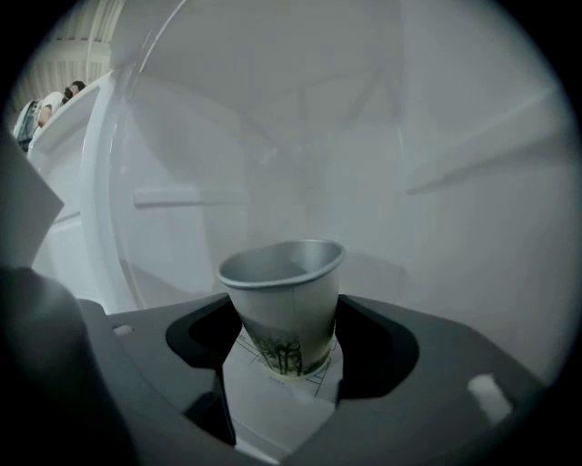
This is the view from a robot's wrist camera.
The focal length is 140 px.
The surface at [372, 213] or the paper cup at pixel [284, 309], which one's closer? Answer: paper cup at pixel [284, 309]
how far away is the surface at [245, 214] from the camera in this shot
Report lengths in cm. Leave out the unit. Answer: 20.6
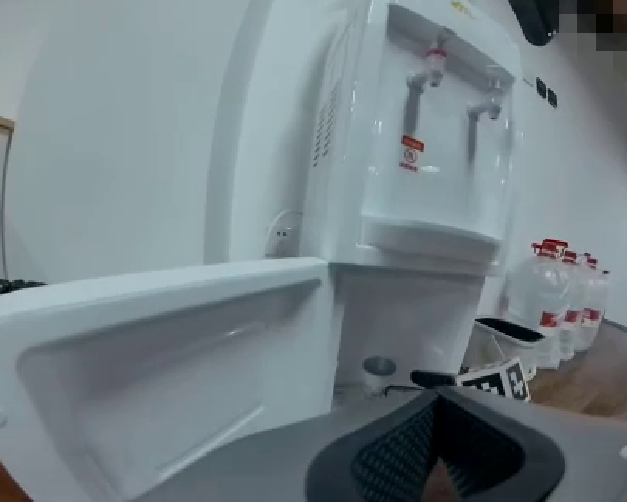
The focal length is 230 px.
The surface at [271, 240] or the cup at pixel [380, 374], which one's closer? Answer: cup at pixel [380, 374]
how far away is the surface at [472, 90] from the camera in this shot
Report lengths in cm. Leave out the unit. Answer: 28.8
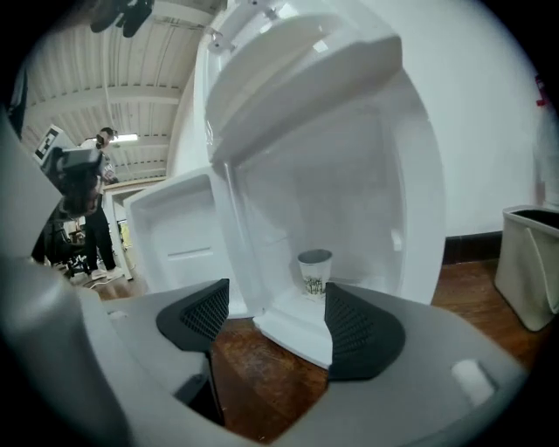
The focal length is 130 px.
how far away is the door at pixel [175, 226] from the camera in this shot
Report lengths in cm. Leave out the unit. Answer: 28.1
